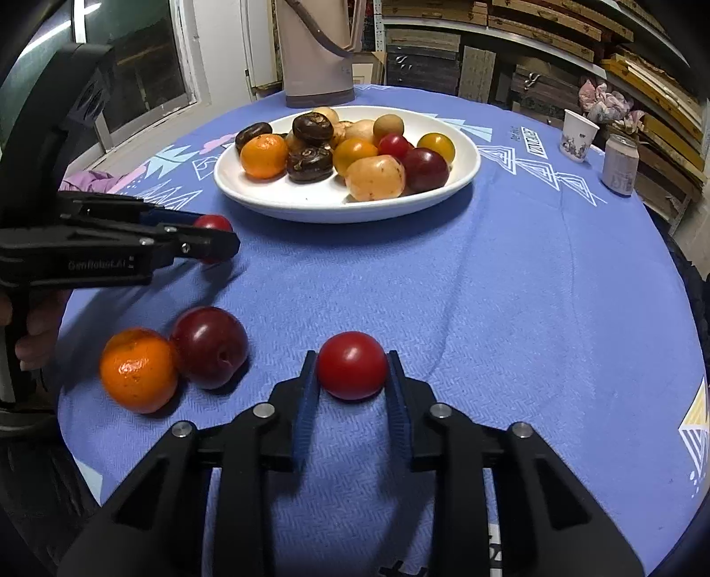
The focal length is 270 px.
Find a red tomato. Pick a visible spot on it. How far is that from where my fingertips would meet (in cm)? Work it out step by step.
Where the fingertips would meet: pixel (353, 367), depth ≈ 12.9 cm
Red tomato: pixel (351, 365), depth ≈ 10.4 cm
Forward = object depth − fingertip depth = 10.4 − 12.9 = -2.5 cm
Right of the fingertips ≈ -0.1 cm
Down from the fingertips ≈ -0.8 cm
Distance = √(forward² + right² + down²) = √((-2.5)² + (-0.1)² + (-0.8)²) = 2.6 cm
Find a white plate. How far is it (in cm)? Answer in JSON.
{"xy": [319, 209], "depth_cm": 15.6}
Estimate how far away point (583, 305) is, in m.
0.140
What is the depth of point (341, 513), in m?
0.084
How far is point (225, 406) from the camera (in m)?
0.117
